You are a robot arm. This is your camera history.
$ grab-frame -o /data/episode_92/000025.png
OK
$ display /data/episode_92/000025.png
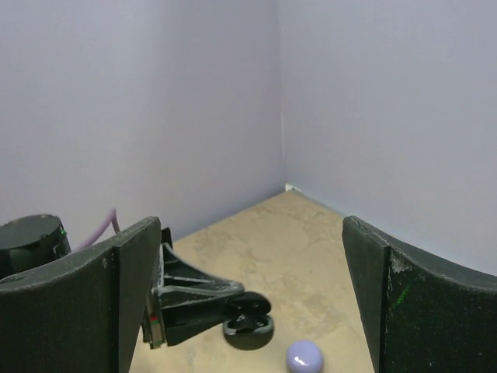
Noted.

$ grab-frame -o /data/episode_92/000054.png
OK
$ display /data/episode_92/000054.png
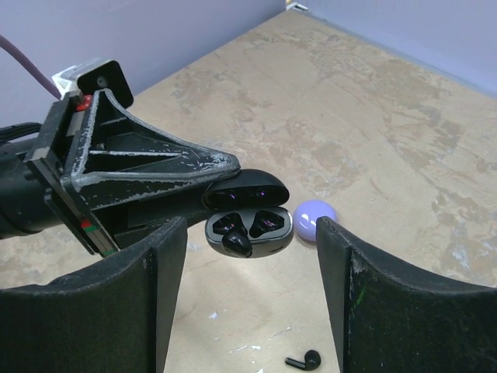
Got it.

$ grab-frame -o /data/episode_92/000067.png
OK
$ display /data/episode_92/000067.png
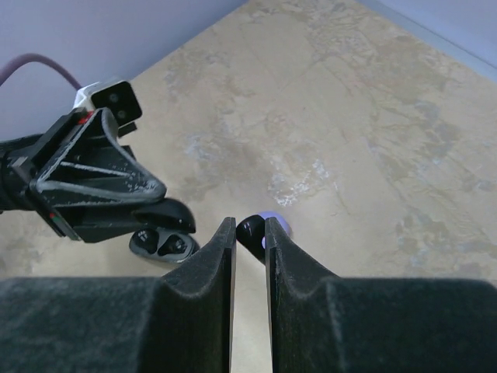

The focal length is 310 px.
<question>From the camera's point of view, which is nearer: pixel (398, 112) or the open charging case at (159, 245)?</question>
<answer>open charging case at (159, 245)</answer>
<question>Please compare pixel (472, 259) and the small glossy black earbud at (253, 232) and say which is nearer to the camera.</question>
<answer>small glossy black earbud at (253, 232)</answer>
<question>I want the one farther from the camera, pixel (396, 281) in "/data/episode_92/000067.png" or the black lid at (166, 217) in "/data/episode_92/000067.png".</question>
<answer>black lid at (166, 217) in "/data/episode_92/000067.png"</answer>
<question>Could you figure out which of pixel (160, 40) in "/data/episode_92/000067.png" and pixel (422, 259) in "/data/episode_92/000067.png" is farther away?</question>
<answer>pixel (160, 40) in "/data/episode_92/000067.png"</answer>
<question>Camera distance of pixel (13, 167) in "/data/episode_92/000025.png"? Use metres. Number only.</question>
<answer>0.518</answer>
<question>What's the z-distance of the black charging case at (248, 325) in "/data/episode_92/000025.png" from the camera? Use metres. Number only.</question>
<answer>0.282</answer>
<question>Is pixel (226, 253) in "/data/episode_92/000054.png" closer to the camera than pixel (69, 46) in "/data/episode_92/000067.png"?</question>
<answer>Yes.</answer>
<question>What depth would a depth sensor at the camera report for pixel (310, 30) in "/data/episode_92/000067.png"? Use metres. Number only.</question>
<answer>0.483</answer>
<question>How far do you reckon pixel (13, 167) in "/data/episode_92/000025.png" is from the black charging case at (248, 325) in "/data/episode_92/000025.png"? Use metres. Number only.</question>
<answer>0.501</answer>
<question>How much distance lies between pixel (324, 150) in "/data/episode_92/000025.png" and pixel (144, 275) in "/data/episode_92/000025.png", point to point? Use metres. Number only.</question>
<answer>0.674</answer>
